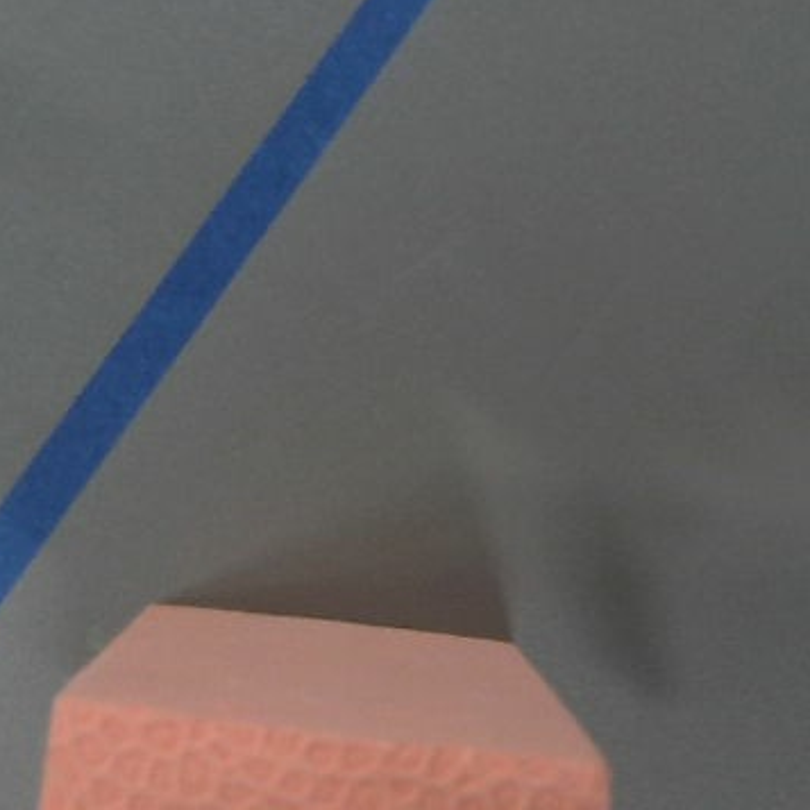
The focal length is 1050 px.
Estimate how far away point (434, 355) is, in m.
0.184
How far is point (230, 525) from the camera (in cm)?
18.1
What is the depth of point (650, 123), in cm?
18.8
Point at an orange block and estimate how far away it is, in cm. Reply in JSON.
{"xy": [209, 709], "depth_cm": 12.4}
